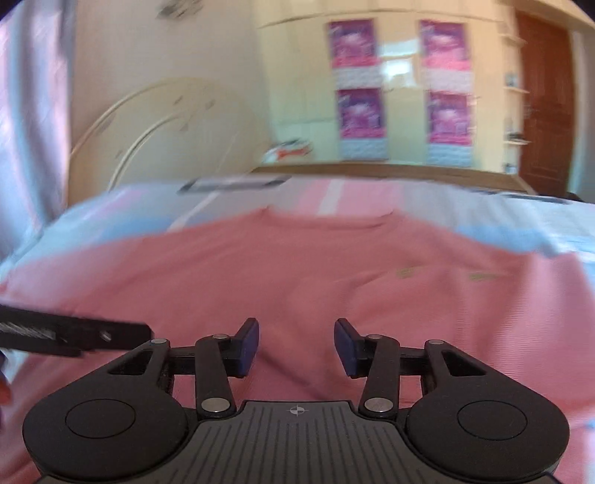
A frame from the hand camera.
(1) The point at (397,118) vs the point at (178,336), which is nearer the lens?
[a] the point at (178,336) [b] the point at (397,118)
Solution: a
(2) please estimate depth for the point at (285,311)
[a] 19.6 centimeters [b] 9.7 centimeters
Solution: a
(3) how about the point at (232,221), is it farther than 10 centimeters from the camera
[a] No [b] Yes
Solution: b
